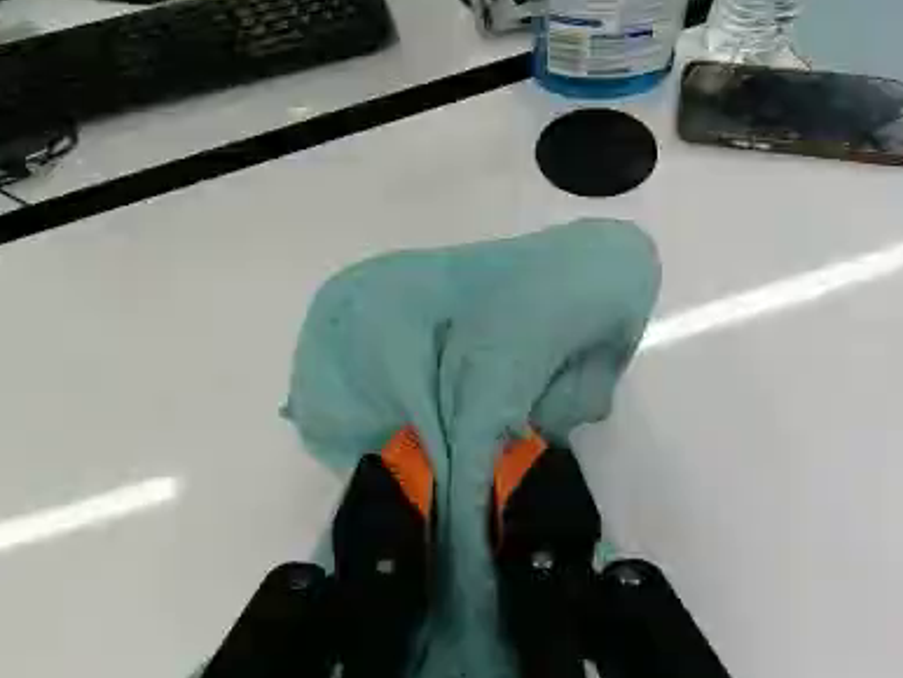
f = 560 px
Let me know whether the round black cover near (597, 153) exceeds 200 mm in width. no
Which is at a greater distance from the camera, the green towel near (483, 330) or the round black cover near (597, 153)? the round black cover
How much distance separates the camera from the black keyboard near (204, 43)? around 479 mm
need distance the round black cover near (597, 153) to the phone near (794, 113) around 144 mm
